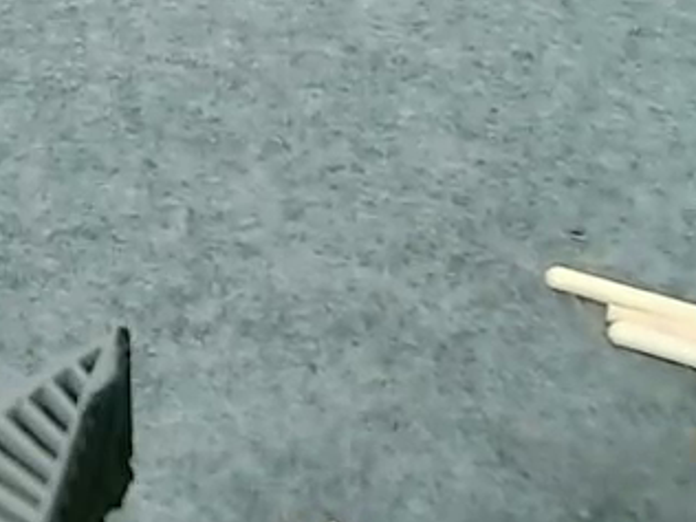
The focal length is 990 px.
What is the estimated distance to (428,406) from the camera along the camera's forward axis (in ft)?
0.726

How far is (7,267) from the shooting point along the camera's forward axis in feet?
0.748

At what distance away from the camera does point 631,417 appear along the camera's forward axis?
0.744 feet

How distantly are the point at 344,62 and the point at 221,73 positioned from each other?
0.036 metres

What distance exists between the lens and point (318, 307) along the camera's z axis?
0.233 m

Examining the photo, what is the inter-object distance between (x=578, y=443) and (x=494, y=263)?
0.156 feet

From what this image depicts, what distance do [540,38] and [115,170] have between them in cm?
13.3

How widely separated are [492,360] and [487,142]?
0.223 feet

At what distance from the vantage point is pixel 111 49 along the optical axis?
0.277 m

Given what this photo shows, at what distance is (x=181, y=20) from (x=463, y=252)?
110 millimetres

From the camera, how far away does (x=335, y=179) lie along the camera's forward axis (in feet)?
0.844

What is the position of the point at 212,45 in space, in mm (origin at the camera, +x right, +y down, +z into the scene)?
(-39, -63, 283)

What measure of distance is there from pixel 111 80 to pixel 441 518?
0.477 ft

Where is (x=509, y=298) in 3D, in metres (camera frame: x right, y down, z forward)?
(0.037, 0.008, 0.242)

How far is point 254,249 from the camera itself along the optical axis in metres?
0.240

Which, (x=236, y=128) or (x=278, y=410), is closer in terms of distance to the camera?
(x=278, y=410)

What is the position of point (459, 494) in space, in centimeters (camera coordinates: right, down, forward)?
(2.2, 4.7, 21.0)

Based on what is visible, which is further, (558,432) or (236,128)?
(236,128)

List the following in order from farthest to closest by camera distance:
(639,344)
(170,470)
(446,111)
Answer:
(446,111)
(639,344)
(170,470)

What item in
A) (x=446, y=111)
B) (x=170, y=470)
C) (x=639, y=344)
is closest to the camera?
(x=170, y=470)

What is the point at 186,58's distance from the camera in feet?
0.912

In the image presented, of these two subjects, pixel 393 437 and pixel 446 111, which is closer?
pixel 393 437

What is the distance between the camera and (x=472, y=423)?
22.0 cm
